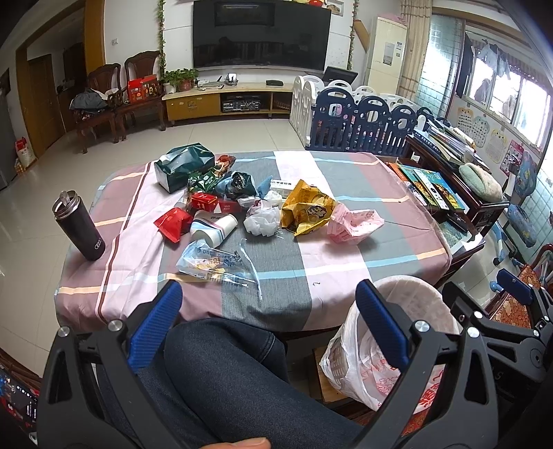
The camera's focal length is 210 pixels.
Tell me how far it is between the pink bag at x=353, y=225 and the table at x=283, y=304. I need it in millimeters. From the pink bag at x=353, y=225 to the table at x=283, y=304 it is 216 mm.
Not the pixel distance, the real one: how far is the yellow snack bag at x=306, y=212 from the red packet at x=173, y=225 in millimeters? The 3D distance between the yellow snack bag at x=306, y=212 and the red packet at x=173, y=225 comes to 280 mm.
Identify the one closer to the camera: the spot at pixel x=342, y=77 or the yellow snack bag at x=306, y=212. Comparing how far the spot at pixel x=342, y=77 and the yellow snack bag at x=306, y=212 are from the camera, the nearer is the yellow snack bag at x=306, y=212.
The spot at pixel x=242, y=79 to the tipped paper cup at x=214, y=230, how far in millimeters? The estimated distance from the tipped paper cup at x=214, y=230 to the spot at pixel x=242, y=79 is 2625 mm.
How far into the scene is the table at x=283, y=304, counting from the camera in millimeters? The table at x=283, y=304 has a depth from the camera of 339 mm.
